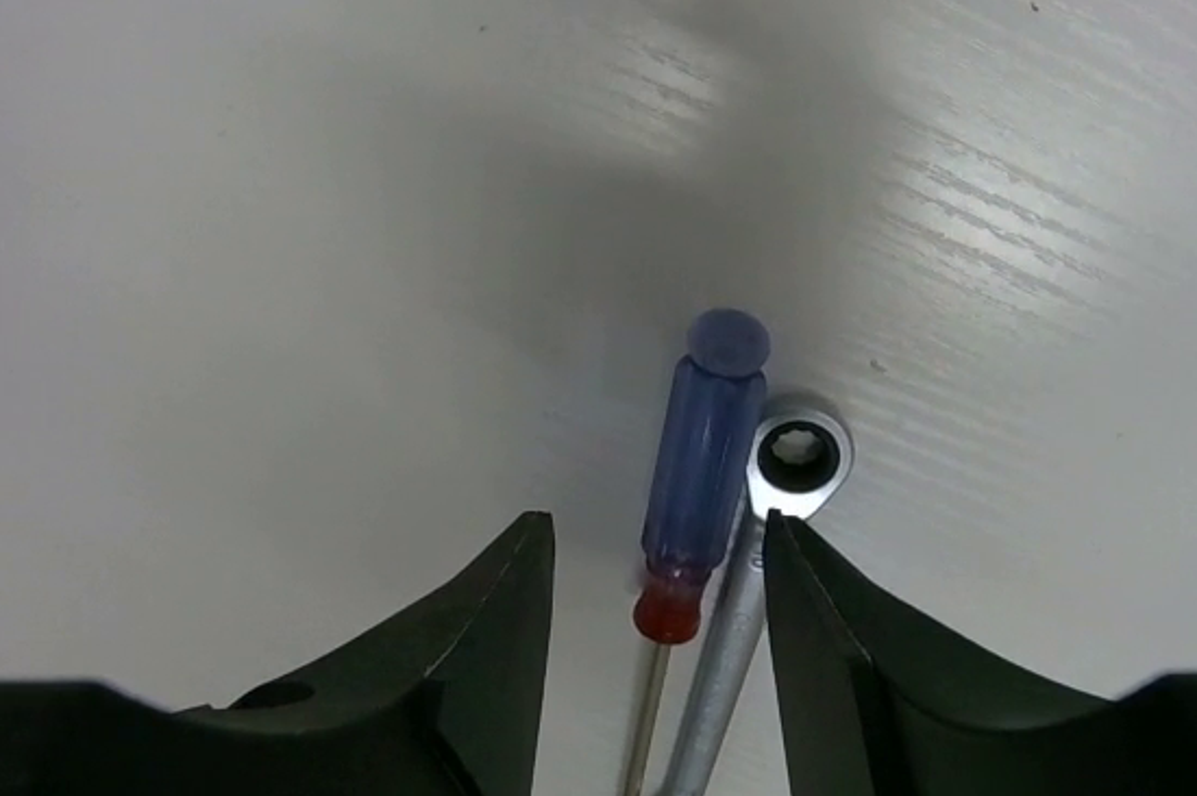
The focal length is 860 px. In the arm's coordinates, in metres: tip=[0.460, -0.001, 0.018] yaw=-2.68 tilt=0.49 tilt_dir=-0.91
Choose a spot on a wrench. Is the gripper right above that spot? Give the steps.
Wrench: at (799, 459)
Where the gripper would land: (668, 477)
Offset right in the picture ≈ 0.027 m
Offset up in the picture ≈ 0.000 m
Picture right, in the arm's axes = (cos(yaw), sin(yaw)) = (cos(-2.68), sin(-2.68)) = (-0.895, -0.445)
Picture up, in the arm's axes = (-sin(yaw), cos(yaw)) = (0.445, -0.895)
Move = offset right * picture right + offset up * picture up = 0.027 * (-0.895, -0.445) + 0.000 * (0.445, -0.895) = (-0.024, -0.012) m
Target = tip + move = (0.460, -0.001) + (-0.024, -0.012) = (0.436, -0.013) m
Length of the move = sqrt((-0.024)^2 + (-0.012)^2) = 0.027 m
Lined up (within 0.02 m)? 0.027 >= 0.02, so no
